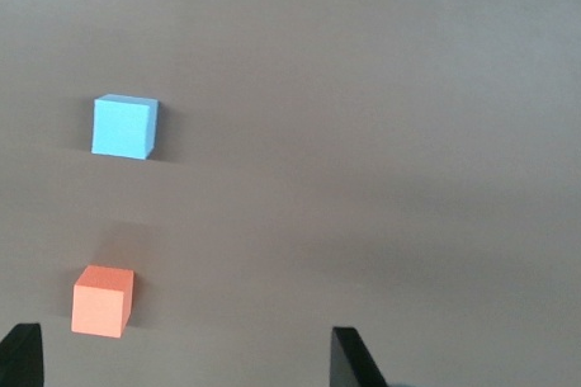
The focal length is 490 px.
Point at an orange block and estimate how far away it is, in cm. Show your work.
Position in the image: (103, 289)
Endpoints: (98, 334), (106, 267)
Size in the image = sqrt((106 - 98)^2 + (334 - 267)^2) = 67 px
Physical size: about 8.2 cm
Distance from the camera = focal length * physical size / size in the image = 490 * 8.2 / 67 = 60.0 cm
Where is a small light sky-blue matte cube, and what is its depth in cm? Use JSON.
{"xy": [123, 118], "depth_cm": 53.2}
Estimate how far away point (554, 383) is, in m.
0.661
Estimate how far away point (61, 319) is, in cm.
65.8
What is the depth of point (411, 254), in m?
0.626
